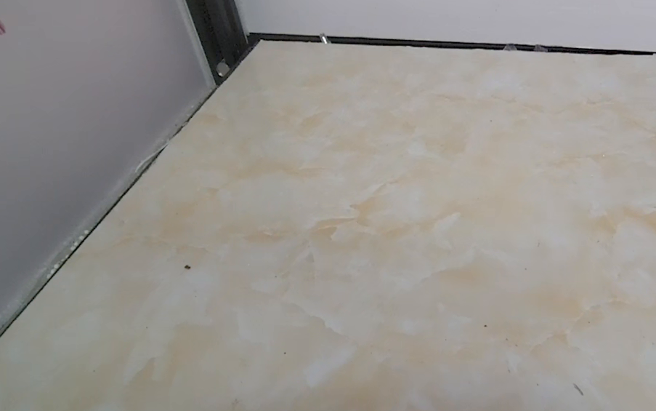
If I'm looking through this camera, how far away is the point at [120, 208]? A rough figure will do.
31 centimeters
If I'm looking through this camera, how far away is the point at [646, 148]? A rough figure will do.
27 centimeters
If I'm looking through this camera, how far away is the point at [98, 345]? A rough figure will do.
24 centimeters
